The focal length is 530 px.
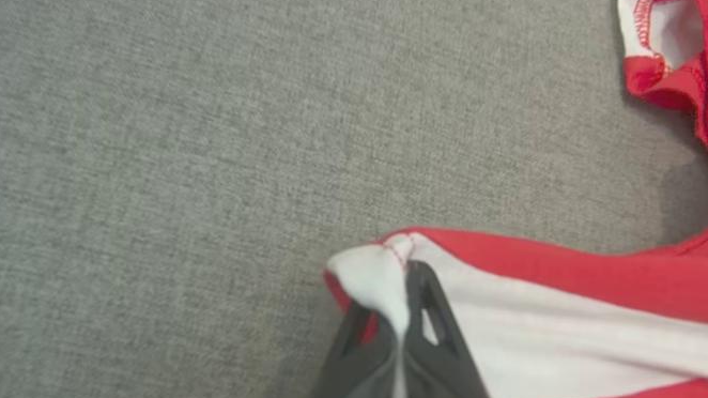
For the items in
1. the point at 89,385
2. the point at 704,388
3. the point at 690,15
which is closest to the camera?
the point at 89,385

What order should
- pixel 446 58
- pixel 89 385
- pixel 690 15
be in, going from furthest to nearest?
1. pixel 690 15
2. pixel 446 58
3. pixel 89 385

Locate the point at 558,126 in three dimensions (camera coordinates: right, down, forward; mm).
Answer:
(62, -22, 158)

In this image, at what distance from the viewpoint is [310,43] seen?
0.144 m

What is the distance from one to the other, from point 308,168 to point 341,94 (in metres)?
0.024

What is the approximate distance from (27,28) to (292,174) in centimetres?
6.8

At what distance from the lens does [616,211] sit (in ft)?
0.501

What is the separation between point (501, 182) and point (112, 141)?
98mm

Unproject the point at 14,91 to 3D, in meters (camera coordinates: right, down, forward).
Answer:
(-0.074, -0.023, 0.118)

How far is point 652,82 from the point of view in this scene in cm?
17.3

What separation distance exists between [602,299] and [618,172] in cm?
5.4

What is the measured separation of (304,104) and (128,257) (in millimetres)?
56

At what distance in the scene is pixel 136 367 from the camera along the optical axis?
10.5 cm

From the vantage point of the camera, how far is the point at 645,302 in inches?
4.81

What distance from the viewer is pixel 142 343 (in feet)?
0.349

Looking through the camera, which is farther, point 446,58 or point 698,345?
point 446,58

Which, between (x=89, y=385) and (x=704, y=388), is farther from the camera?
(x=704, y=388)

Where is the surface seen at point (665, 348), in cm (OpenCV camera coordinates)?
(7.6, 3.6, 12.0)

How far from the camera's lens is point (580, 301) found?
4.72 inches

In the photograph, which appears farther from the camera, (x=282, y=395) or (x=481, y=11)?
(x=481, y=11)

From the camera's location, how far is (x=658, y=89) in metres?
0.165

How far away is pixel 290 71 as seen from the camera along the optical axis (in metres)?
0.139

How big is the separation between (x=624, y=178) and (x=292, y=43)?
0.349 ft
